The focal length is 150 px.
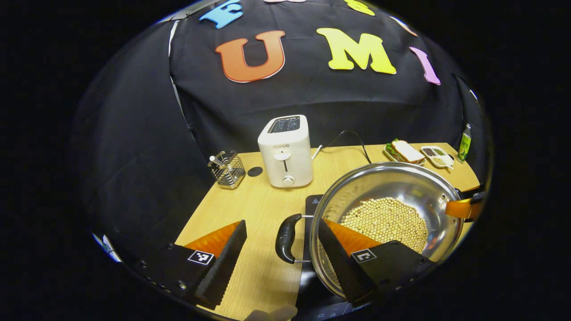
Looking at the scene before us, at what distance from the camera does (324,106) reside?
0.491 m

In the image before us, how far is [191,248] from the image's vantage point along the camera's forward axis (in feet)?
0.232

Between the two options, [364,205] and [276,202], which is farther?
[276,202]

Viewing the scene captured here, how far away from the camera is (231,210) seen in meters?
0.305

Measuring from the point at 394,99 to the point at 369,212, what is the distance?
564 mm

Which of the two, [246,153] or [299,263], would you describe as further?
[246,153]

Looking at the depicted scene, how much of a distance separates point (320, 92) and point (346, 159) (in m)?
0.296

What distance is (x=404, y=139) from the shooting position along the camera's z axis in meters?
0.508

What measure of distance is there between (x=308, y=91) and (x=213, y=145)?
1.638ft

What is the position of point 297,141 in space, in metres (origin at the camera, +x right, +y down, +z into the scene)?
(0.024, -0.047, 0.274)

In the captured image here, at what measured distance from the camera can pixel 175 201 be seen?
471 mm

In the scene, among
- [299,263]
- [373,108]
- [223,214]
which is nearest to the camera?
[299,263]

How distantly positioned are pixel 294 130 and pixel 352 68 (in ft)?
1.364

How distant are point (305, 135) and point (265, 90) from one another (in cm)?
33.4

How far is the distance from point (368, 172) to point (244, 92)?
51.8 centimetres

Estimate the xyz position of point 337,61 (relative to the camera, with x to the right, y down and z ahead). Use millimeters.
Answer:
(196, -433, 381)

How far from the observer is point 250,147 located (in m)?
0.616

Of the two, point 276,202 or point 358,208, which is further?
point 276,202

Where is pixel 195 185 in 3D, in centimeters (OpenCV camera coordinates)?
(-42.5, 12.1, 57.3)

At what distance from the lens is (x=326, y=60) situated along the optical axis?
38.5 cm

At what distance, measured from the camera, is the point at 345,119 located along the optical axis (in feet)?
1.671

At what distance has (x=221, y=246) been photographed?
3.35 inches

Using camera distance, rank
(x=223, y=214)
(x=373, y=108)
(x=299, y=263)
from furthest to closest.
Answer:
(x=373, y=108)
(x=223, y=214)
(x=299, y=263)
